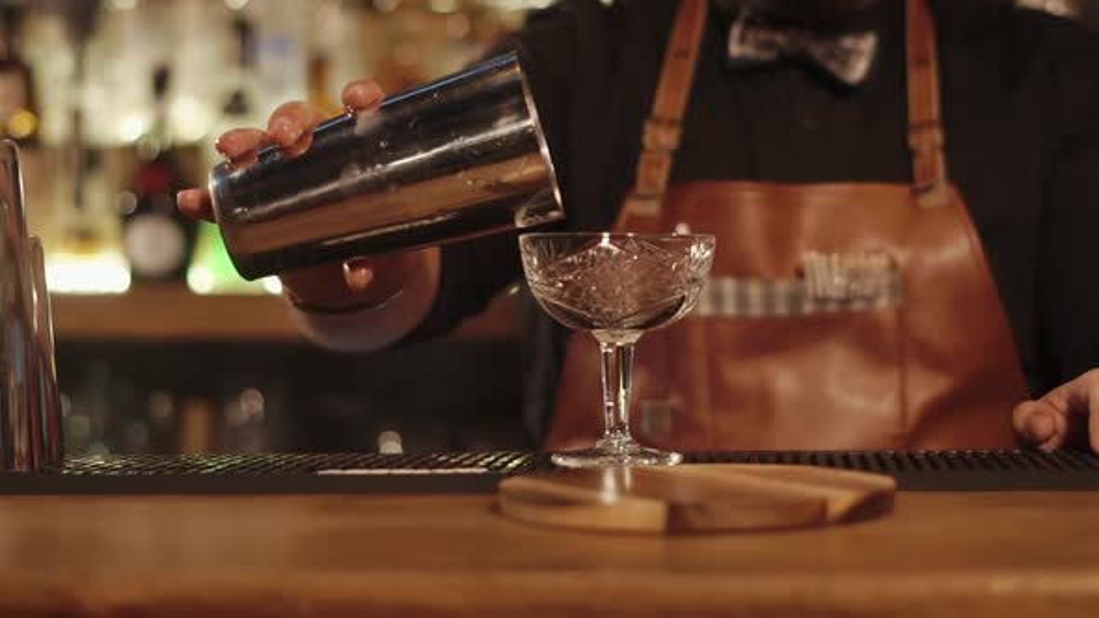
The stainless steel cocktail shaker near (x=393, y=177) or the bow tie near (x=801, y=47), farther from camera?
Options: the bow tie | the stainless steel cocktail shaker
the bow tie
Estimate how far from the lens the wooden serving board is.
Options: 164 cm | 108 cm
108 cm
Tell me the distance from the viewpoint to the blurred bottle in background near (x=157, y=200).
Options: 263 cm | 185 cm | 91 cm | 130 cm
263 cm
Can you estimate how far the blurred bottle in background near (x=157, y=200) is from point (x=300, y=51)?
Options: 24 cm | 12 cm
24 cm
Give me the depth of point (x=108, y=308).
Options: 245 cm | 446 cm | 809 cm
245 cm
